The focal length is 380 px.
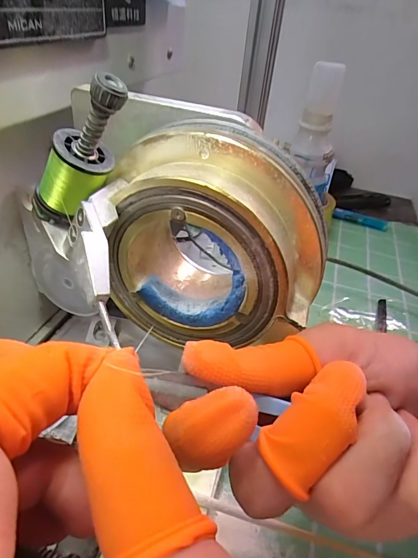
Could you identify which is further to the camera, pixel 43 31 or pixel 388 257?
pixel 388 257

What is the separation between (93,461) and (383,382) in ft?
0.365

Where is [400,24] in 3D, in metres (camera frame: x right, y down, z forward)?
(0.265, -0.353, 0.522)

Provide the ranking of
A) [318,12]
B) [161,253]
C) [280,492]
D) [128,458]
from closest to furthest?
[128,458] < [280,492] < [161,253] < [318,12]

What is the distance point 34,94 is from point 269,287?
0.507 ft

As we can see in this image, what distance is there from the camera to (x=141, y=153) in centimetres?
17.1

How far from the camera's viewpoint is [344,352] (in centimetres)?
14.7

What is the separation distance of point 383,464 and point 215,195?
0.355 ft

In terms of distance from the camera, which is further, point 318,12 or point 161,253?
point 318,12

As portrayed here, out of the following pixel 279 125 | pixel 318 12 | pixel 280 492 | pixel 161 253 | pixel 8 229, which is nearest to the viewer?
pixel 280 492

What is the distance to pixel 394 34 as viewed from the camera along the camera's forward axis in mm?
528

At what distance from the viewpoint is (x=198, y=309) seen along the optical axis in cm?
19.5

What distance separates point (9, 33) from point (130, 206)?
0.091 metres

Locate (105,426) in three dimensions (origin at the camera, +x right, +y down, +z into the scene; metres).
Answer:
(-0.023, 0.033, 0.085)

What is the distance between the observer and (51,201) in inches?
6.73

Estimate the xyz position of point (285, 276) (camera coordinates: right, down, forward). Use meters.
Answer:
(0.033, -0.001, 0.160)

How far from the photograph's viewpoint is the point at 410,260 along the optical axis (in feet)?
1.613

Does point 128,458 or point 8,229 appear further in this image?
point 8,229

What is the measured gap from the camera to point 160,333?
206 millimetres

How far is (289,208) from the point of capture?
164mm

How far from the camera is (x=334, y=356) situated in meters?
0.145

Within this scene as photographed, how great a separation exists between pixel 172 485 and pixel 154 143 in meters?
0.136

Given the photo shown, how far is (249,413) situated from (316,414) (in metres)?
0.024
